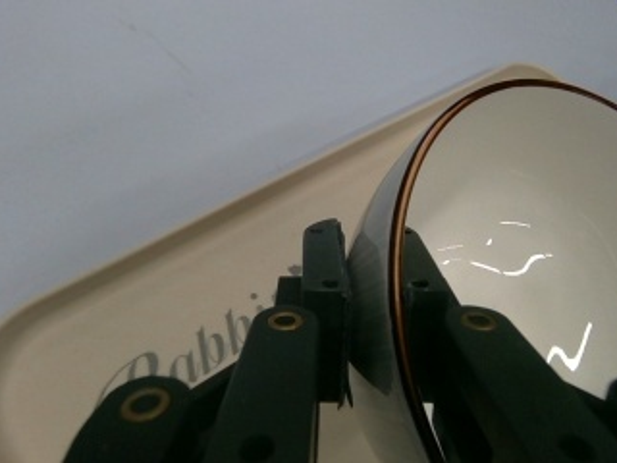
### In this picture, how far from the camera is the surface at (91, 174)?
Roughly 19.3 cm.

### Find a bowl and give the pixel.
(563, 253)

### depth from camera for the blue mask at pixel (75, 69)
No blue mask in view.

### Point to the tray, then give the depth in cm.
(145, 311), 16.9 cm

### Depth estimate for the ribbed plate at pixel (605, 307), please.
Not in the image.

